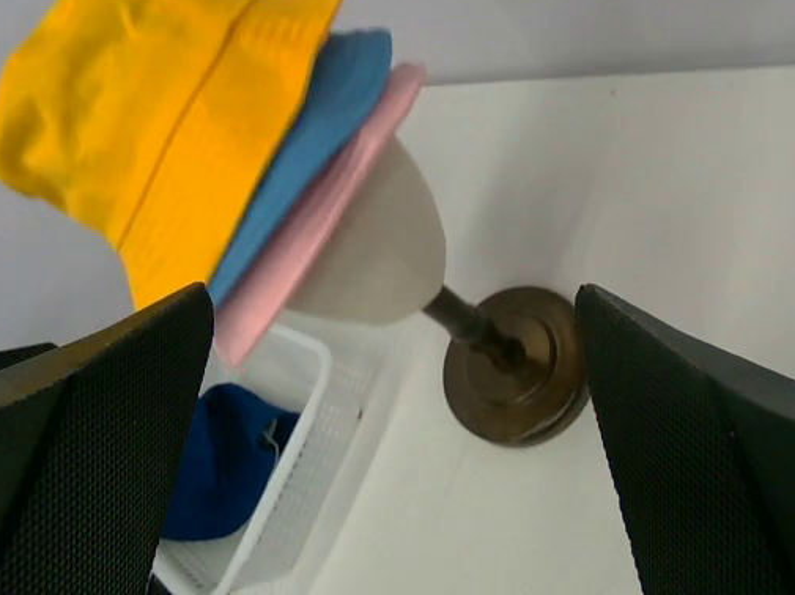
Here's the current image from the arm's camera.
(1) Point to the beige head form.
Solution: (375, 251)
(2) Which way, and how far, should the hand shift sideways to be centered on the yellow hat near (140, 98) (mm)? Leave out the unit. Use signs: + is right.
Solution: -119
